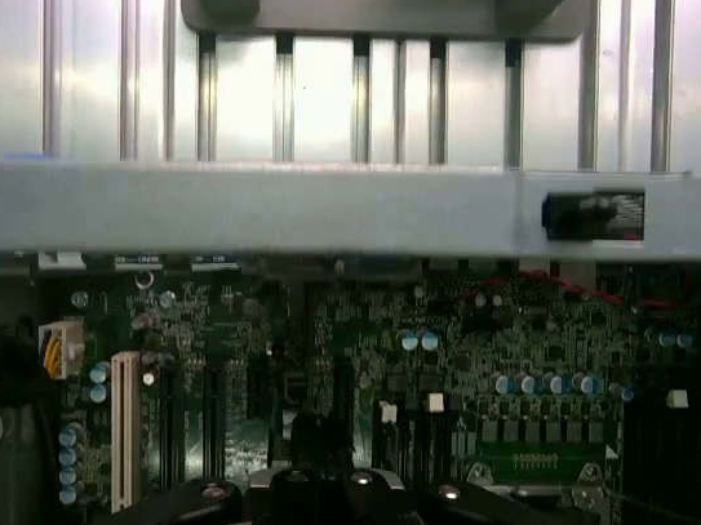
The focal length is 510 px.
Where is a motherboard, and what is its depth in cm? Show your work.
Pixel: (529, 361)
Opposite edges: (61, 392), (688, 362)
Span in the image = sqrt((688 - 61)^2 + (392 - 362)^2) = 628 px
Real span ≈ 30.4 cm
Depth = focal length * real span / span in the image = 510 * 30.4 / 628 = 24.7 cm
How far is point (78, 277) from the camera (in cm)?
23.9
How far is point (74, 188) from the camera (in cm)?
9.1
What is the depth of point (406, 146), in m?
0.26
